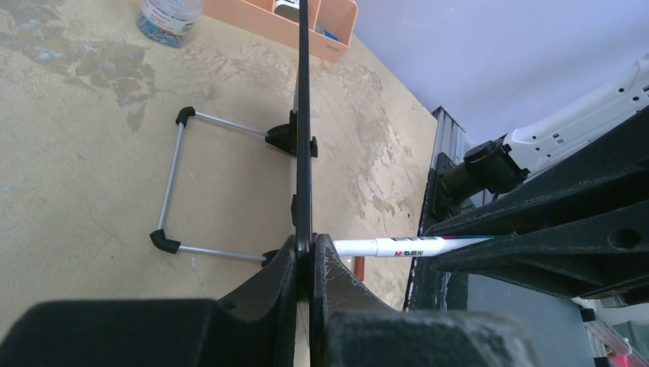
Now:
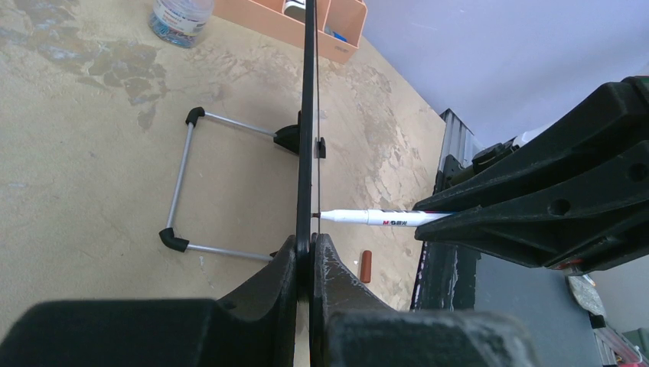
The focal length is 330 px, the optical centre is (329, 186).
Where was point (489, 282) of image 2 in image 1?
[482, 278]
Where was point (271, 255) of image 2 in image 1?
[264, 255]
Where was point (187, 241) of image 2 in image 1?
[178, 243]
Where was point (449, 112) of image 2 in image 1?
[441, 109]
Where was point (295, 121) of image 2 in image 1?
[287, 121]
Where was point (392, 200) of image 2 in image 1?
[384, 198]
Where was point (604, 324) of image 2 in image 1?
[594, 317]
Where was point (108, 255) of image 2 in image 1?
[97, 258]
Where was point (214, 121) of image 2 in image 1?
[205, 121]
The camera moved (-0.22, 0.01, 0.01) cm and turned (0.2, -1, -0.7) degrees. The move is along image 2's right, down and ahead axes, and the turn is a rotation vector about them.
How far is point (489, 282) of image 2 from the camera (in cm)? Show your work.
Same point in image 1: (482, 278)
Lens distortion: small
Corrected for the turn = (482, 278) rotated by (-0.2, 1, 0.7) degrees = (488, 282)
Shift in x = 488 - 489 = -1 px, too small to triangulate
Depth ≈ 55.0 cm
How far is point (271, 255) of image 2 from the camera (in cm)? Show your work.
Same point in image 1: (264, 255)
Lens distortion: small
Corrected for the turn = (264, 255) rotated by (-0.2, 1, 0.7) degrees = (269, 255)
Shift in x = 269 - 271 = -2 px, too small to triangulate
Depth ≈ 33.1 cm
